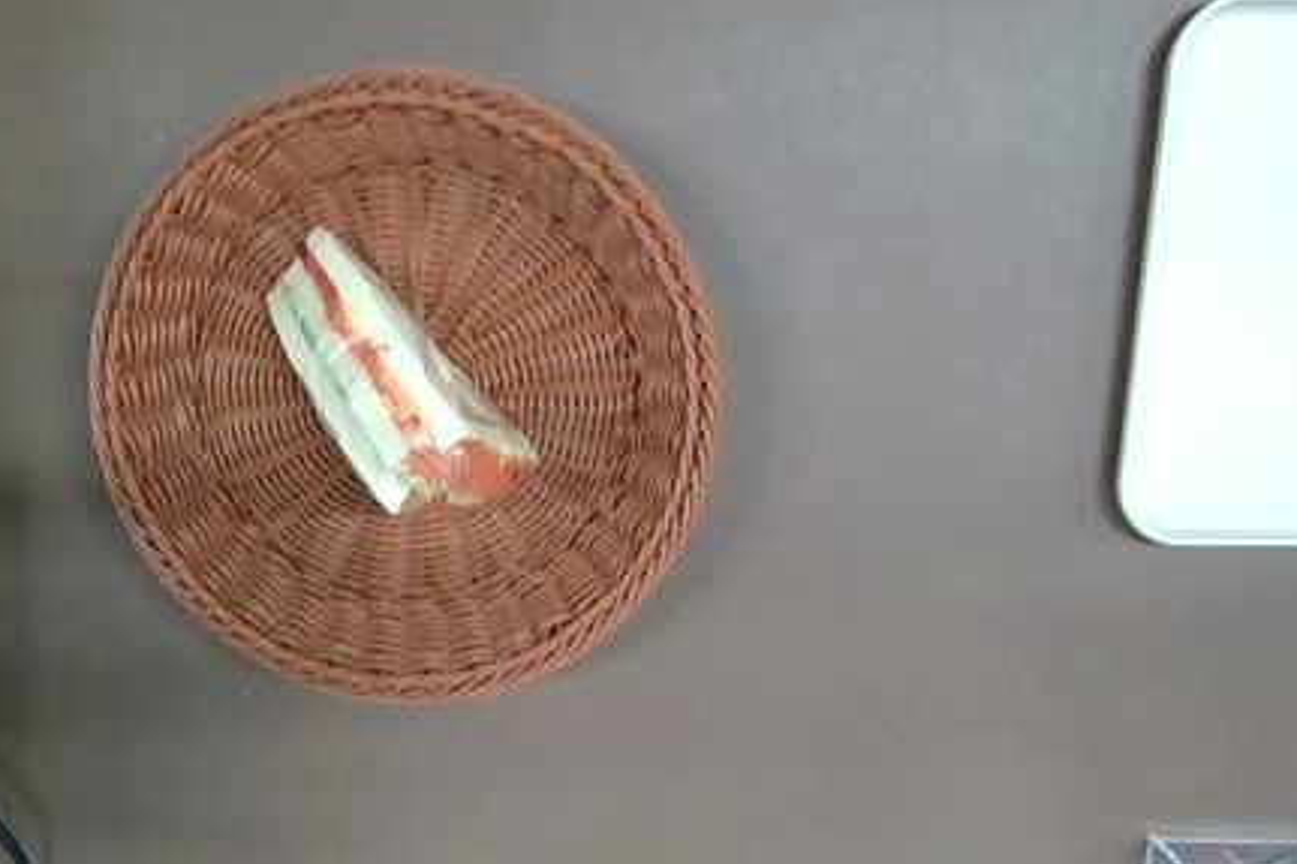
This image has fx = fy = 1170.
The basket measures 292 mm across.
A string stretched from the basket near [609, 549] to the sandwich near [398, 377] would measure 147 mm.
